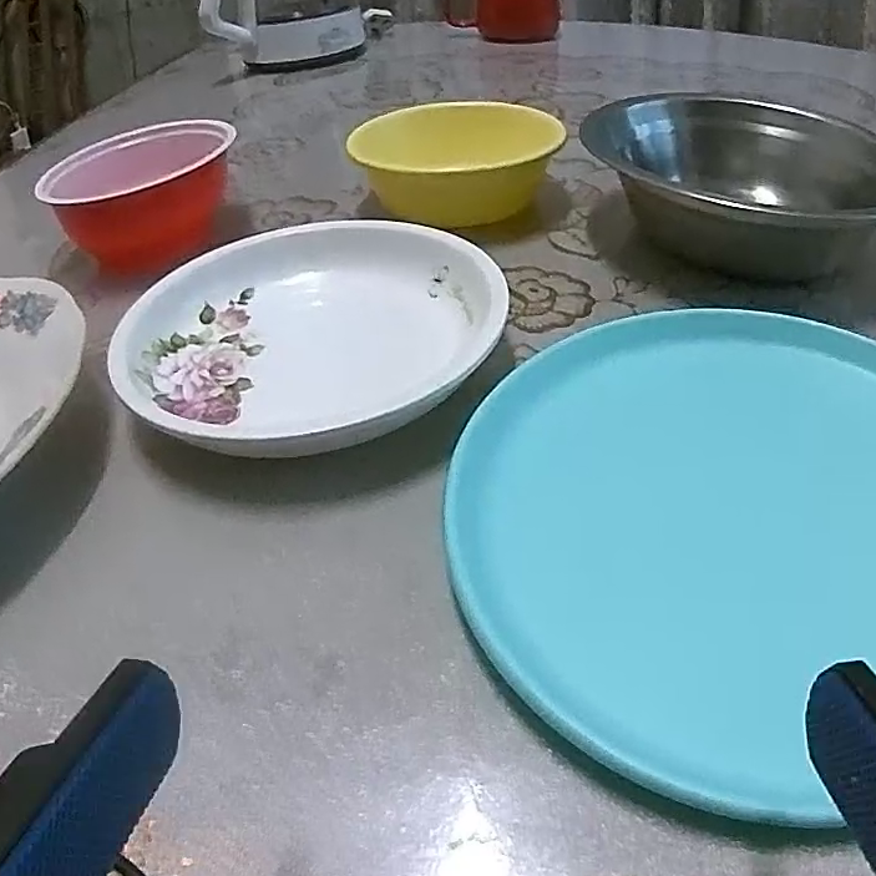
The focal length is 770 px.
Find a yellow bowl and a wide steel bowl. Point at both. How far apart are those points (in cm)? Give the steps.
Yellow bowl: at (496, 172), depth ≈ 34.8 cm
Wide steel bowl: at (773, 183), depth ≈ 38.9 cm
Offset across the image ≈ 15.5 cm
Depth offset = 38.9 - 34.8 = 4.1 cm
Total distance = √(offset across the image² + depth offset²) = √(15.5² + 4.1²) = 16.0 cm
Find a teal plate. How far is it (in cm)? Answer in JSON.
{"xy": [697, 510], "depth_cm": 22.7}
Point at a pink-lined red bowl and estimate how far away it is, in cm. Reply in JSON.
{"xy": [136, 199], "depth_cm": 32.8}
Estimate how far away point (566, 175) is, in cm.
43.7
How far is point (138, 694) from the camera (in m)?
0.093
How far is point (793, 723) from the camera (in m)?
0.171
